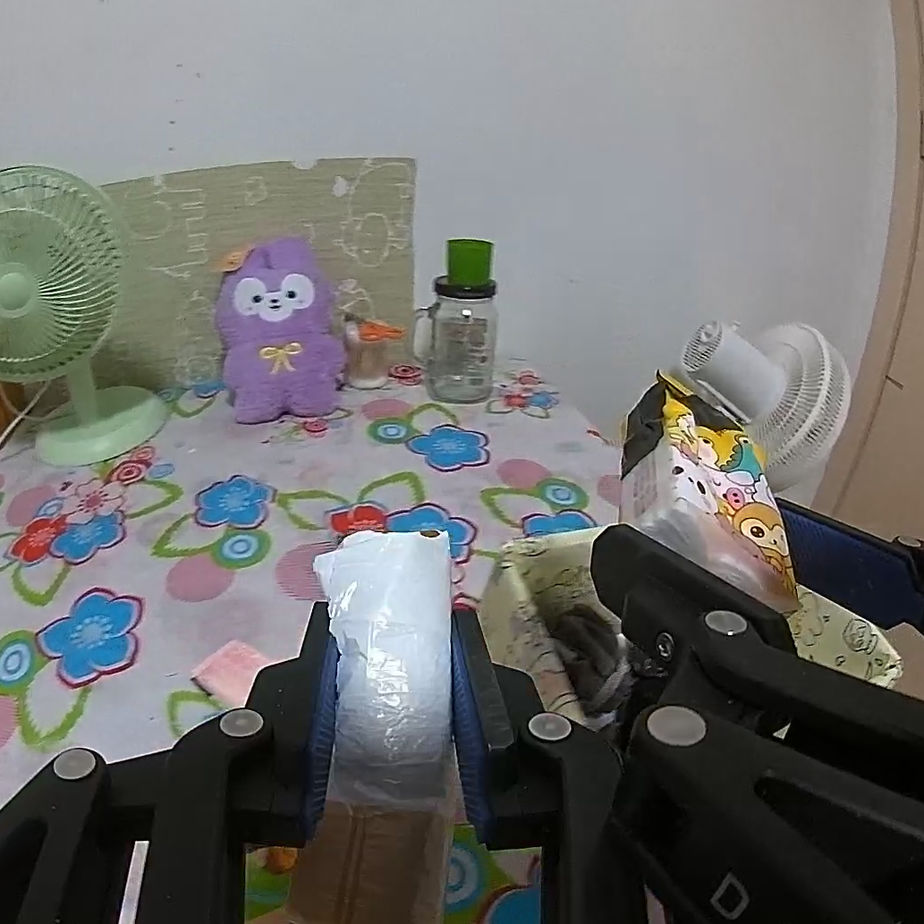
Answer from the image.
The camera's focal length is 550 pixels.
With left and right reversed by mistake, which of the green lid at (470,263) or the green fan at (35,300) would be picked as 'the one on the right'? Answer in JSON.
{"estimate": "the green fan"}
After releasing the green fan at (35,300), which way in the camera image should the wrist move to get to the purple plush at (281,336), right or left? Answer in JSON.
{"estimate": "right"}
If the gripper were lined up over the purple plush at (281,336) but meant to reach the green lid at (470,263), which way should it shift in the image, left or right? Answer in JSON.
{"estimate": "right"}
